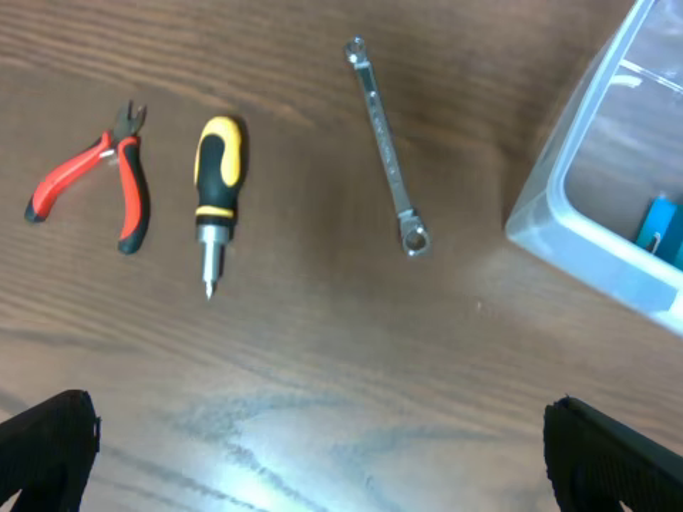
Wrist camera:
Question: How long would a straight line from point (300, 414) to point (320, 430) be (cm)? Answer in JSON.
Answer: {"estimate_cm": 1.6}

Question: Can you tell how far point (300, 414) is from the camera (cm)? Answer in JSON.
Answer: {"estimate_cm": 30.1}

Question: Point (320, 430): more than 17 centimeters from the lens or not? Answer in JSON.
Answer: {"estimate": true}

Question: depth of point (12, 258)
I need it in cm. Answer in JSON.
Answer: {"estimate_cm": 31.2}

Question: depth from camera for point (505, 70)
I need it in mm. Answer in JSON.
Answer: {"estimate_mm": 344}

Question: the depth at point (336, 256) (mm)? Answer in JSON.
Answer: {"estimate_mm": 318}

